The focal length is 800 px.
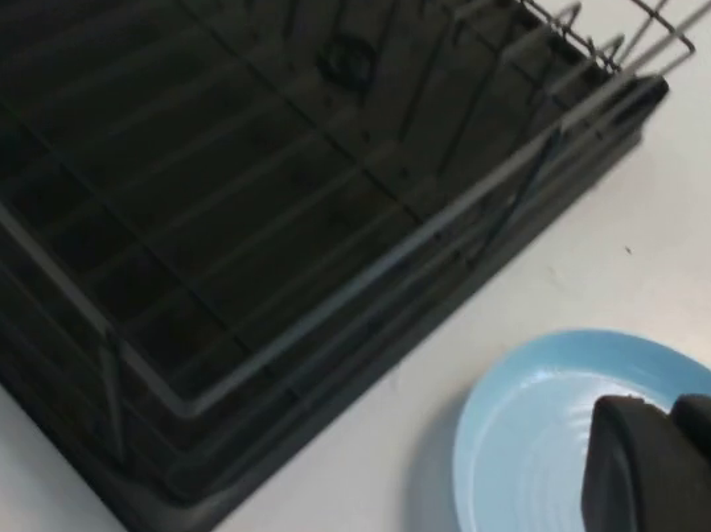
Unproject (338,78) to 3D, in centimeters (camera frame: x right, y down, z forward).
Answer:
(-1.0, -11.1, 47.8)

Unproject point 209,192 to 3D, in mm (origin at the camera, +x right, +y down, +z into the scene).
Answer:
(-75, -38, 412)

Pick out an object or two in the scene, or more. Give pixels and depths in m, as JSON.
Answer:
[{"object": "rack", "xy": [201, 186], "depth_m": 0.413}, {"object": "plate", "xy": [525, 441], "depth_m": 0.371}]

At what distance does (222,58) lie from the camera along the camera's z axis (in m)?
0.47

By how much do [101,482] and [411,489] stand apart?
0.427 feet

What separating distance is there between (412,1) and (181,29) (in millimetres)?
155

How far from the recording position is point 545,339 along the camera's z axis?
390mm

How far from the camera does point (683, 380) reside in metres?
0.40

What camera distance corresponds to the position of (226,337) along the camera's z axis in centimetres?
36.4

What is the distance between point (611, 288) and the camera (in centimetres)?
43.8

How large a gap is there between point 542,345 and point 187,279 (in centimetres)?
17.4

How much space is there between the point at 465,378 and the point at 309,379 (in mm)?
83

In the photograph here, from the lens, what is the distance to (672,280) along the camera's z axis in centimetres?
44.8

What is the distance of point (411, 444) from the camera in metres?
0.36

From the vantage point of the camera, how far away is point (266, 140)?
436 mm
